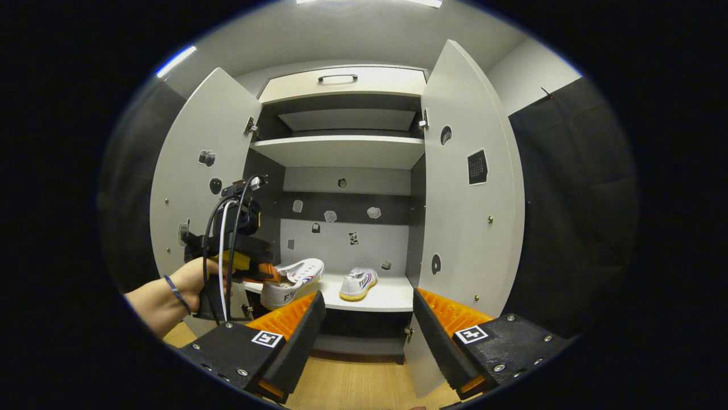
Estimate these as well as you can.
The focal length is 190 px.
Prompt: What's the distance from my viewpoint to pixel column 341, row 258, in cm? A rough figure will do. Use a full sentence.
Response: Along the camera's viewing axis, pixel column 341, row 258 is 71 cm out.

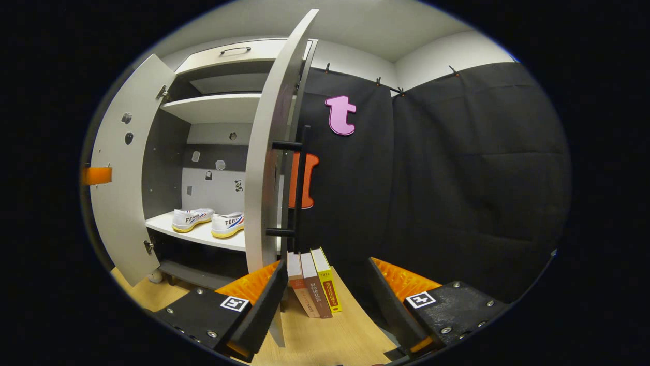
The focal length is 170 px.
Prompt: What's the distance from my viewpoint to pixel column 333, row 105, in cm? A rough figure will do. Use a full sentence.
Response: Along the camera's viewing axis, pixel column 333, row 105 is 84 cm out.

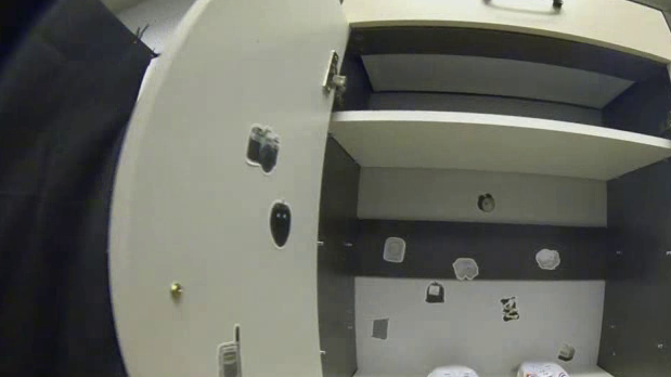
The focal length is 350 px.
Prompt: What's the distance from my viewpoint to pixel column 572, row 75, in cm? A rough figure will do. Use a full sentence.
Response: Along the camera's viewing axis, pixel column 572, row 75 is 47 cm out.

